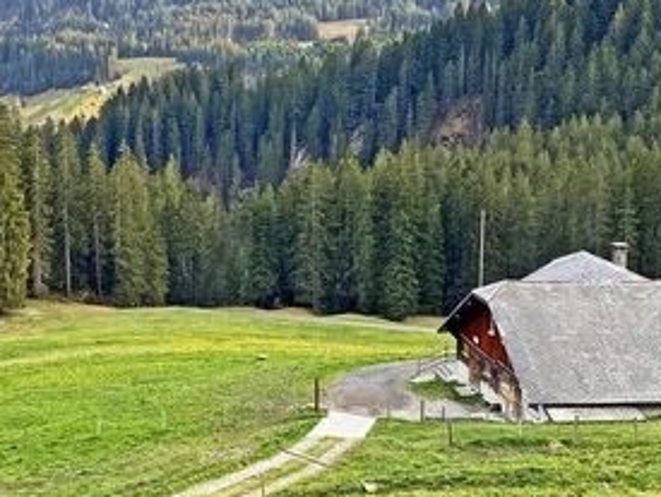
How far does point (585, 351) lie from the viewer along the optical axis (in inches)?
1803

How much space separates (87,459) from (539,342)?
70.8 ft

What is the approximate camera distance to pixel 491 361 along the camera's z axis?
49.3 meters

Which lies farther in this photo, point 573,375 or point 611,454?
point 573,375

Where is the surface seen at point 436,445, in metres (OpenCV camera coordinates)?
(3.98, 7.54, 37.60)

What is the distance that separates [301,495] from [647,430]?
15.6m

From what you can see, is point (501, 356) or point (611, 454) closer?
point (611, 454)

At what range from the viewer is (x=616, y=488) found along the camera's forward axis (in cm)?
3135

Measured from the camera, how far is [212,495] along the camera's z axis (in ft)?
105

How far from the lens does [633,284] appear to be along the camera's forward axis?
169ft

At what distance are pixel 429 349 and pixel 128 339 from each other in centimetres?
2119

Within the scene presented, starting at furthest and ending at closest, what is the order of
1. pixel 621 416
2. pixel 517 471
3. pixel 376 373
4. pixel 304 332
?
pixel 304 332
pixel 376 373
pixel 621 416
pixel 517 471

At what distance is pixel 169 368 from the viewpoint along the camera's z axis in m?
54.4

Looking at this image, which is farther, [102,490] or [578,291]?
[578,291]

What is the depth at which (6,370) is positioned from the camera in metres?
54.9

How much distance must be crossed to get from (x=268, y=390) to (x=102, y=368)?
38.8 ft

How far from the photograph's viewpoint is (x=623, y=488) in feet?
103

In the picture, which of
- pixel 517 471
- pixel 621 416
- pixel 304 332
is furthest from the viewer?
pixel 304 332

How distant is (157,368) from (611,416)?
24.9m

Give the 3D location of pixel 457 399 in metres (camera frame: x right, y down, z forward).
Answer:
(6.11, 7.35, 47.68)

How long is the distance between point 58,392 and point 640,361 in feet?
93.6

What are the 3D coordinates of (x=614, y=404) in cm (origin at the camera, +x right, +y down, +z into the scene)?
(1227, 675, 4329)

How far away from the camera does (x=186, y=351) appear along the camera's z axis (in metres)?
60.5
